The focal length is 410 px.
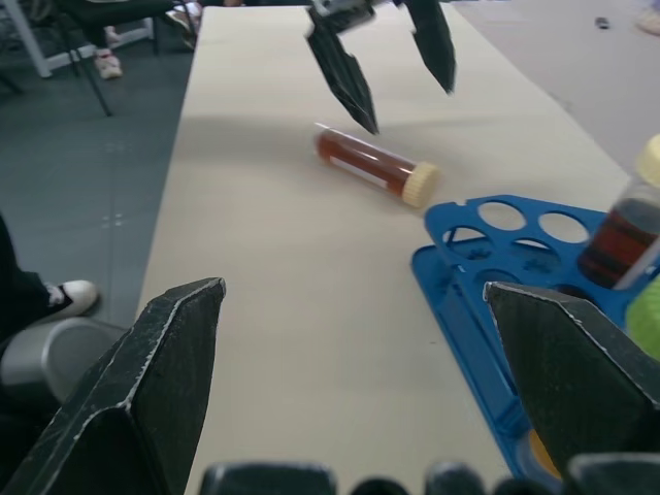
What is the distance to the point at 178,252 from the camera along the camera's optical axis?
27.8 cm

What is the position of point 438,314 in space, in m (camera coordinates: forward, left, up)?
(0.244, -0.068, -0.040)

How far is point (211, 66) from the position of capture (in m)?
0.48

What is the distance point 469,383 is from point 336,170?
0.20 m

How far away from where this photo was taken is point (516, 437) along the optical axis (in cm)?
19.6

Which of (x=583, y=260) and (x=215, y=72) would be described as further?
(x=215, y=72)

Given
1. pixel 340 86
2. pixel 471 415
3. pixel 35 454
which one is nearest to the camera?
pixel 35 454

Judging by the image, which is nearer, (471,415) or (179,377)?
(179,377)

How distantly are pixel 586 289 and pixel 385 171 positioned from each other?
6.05 inches

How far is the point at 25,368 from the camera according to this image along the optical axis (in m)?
0.36

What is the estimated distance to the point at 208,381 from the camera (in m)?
0.09

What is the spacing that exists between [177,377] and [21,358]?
1.311 ft

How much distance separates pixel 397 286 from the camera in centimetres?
26.3

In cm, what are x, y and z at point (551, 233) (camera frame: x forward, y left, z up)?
(28.4, -15.8, 1.0)

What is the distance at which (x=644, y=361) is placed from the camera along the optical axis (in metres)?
0.06

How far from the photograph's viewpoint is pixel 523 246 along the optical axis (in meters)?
0.24

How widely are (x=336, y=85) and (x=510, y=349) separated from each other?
0.24 metres

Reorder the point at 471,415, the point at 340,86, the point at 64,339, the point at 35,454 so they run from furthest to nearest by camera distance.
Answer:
the point at 64,339, the point at 340,86, the point at 471,415, the point at 35,454

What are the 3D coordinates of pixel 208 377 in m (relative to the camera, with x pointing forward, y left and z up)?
(0.085, 0.024, -0.027)

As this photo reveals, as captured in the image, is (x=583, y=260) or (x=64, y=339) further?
(x=64, y=339)

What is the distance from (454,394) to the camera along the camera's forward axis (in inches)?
8.52

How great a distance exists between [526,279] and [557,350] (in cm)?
15.8

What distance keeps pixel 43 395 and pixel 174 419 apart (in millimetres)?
384
